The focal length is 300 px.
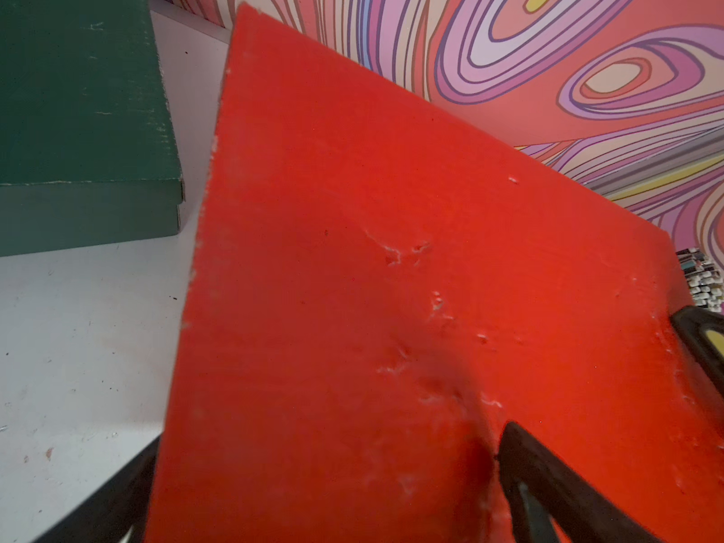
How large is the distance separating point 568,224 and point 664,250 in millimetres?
136

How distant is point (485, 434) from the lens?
0.324 feet

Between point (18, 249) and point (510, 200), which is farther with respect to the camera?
point (18, 249)

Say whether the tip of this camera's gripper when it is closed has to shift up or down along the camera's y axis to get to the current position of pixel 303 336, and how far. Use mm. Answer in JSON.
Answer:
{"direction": "up", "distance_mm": 33}

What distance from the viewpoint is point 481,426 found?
99mm

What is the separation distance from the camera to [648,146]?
1.869 ft

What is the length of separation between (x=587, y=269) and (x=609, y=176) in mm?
627

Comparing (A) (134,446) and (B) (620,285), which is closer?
(B) (620,285)

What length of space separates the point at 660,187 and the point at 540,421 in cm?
75.0

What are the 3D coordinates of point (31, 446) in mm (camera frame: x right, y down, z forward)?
(-242, 120, 207)

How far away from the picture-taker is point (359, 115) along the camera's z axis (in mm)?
117

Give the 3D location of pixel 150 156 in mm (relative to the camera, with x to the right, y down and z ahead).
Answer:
(-131, -67, 179)

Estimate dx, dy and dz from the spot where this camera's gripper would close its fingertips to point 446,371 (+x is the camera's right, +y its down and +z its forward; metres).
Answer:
(0.033, -0.020, 0.002)

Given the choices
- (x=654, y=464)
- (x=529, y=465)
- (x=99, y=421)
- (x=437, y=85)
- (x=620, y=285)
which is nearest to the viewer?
(x=529, y=465)

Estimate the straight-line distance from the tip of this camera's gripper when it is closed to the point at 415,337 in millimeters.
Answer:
38

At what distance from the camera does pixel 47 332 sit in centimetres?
22.2

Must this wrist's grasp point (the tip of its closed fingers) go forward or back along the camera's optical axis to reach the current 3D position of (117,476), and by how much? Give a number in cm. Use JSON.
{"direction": "back", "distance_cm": 2.7}

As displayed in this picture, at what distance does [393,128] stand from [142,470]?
0.13m

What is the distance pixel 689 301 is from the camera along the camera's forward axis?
255 mm

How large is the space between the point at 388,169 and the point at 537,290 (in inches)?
3.46

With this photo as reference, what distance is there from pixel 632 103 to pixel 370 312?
62.4 cm

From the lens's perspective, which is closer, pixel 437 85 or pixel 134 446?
pixel 134 446

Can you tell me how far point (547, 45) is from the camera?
0.40 meters

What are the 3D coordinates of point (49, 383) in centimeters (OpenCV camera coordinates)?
(-24.0, 8.1, 21.7)

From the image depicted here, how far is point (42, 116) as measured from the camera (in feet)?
0.51

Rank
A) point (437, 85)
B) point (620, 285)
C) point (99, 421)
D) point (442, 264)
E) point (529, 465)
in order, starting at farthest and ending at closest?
1. point (437, 85)
2. point (99, 421)
3. point (620, 285)
4. point (442, 264)
5. point (529, 465)

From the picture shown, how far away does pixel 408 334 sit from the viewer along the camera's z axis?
95 mm
